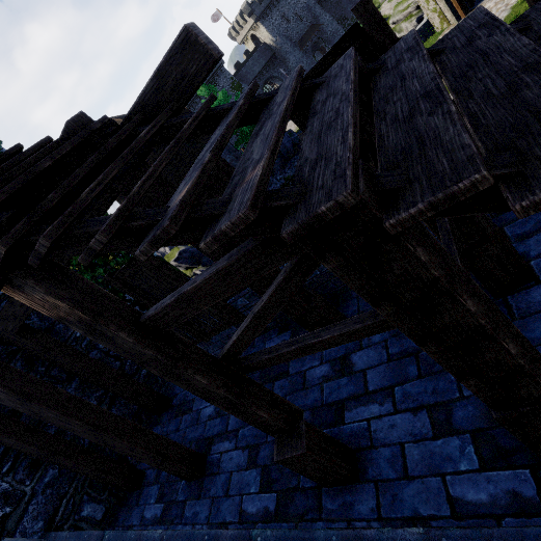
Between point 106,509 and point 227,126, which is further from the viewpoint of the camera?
point 106,509

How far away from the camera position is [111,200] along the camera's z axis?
3781 mm

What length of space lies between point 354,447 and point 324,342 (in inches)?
71.5

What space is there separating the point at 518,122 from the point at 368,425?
3.20m

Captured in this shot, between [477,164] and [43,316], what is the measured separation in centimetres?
776

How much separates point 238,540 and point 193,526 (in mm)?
2543

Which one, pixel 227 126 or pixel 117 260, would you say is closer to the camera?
pixel 227 126

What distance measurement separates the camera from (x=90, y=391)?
6698 mm

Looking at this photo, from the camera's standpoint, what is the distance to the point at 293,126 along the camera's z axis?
4978 cm

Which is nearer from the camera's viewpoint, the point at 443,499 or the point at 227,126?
the point at 227,126

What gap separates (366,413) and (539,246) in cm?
238

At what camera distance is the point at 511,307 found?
326 centimetres

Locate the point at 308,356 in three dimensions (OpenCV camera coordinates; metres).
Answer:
(0.52, 1.21, 4.86)

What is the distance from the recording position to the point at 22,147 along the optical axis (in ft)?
11.1

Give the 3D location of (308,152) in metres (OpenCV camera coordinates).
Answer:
(0.19, -0.61, 1.67)

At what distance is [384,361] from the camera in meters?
3.92

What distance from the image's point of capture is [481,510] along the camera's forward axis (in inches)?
103

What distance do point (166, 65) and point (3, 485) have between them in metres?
6.79

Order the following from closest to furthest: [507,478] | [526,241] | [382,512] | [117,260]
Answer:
[507,478] < [382,512] < [526,241] < [117,260]

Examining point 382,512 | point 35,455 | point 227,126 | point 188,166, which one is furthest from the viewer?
point 188,166

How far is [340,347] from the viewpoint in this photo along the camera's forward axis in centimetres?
451

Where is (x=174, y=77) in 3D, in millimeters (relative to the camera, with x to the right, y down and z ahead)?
(-883, -1774, 2889)

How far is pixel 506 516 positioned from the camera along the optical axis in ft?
8.21
